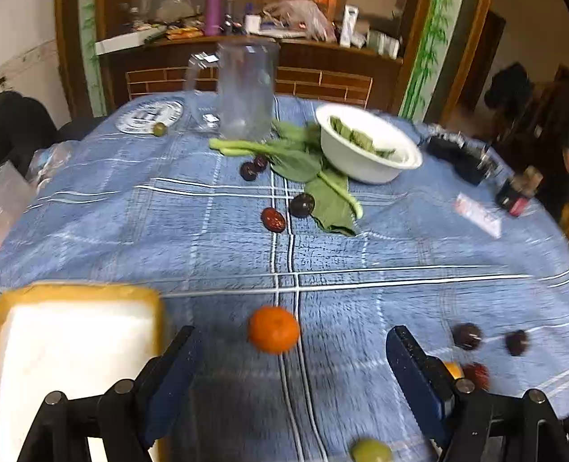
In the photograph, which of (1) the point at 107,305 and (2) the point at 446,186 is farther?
(2) the point at 446,186

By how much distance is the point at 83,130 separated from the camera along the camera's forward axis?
2.734ft

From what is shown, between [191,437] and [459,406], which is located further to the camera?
[191,437]

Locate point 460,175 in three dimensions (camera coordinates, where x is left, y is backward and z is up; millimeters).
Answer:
(-308, -408, 105)

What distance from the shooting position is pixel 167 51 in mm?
802

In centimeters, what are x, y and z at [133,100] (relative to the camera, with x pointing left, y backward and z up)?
(32.6, -48.5, 28.9)

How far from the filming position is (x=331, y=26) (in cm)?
78.9

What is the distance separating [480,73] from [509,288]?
4692 millimetres

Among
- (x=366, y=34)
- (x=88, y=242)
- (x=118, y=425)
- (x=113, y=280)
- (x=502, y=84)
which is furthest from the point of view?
(x=502, y=84)

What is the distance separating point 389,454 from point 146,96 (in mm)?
687

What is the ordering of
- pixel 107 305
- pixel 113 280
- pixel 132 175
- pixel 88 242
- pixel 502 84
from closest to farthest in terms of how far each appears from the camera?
pixel 107 305 → pixel 113 280 → pixel 88 242 → pixel 132 175 → pixel 502 84

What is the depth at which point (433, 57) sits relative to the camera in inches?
35.88

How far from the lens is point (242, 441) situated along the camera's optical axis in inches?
5.51

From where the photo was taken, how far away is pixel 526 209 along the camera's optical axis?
36.9 cm

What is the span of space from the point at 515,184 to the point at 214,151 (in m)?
0.48

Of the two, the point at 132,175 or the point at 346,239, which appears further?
the point at 132,175

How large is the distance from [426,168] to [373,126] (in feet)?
0.38

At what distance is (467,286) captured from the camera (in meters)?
0.23

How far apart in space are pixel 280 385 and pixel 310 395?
0.90 inches

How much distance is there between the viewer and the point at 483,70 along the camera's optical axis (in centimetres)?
291.7

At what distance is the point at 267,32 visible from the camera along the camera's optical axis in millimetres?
820

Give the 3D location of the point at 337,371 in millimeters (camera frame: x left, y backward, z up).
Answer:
(-39, -181, -103)

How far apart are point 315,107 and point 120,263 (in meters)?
0.43
